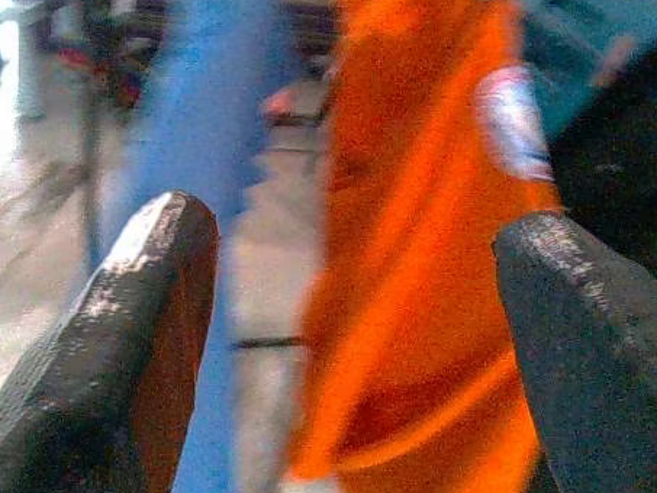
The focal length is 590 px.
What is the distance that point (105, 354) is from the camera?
0.060 meters

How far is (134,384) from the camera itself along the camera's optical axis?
0.199ft

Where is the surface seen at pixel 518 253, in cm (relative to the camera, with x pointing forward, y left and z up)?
(9.3, -2.9, -0.1)

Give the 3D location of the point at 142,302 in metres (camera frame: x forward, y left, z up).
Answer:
(0.067, 0.021, -0.006)

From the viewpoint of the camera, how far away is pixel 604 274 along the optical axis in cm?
7.6

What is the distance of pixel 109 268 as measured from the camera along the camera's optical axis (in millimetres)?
73

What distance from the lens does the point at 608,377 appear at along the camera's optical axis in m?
0.069

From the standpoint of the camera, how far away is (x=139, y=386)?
0.062 metres

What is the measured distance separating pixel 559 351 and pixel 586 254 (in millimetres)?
14

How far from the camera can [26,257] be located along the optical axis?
1.066 metres

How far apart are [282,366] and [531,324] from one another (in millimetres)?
946

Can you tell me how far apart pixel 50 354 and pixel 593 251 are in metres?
0.069

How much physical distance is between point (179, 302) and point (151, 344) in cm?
1.1

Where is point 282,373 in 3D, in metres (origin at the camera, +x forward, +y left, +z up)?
(0.998, 0.079, -0.211)

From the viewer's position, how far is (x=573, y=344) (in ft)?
0.251

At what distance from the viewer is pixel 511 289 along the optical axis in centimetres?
9.6
